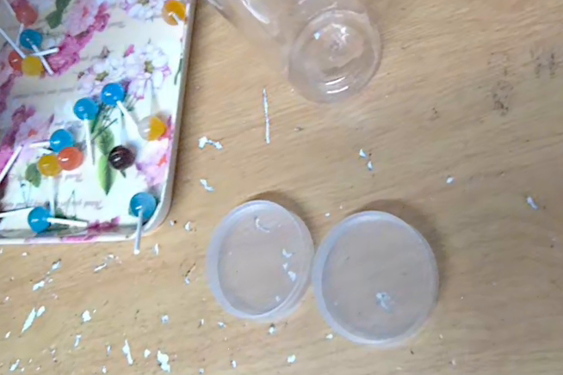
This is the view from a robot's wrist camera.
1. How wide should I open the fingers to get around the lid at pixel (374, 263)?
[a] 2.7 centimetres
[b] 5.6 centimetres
[b] 5.6 centimetres
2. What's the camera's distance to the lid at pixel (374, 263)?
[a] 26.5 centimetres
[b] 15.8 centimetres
[a] 26.5 centimetres
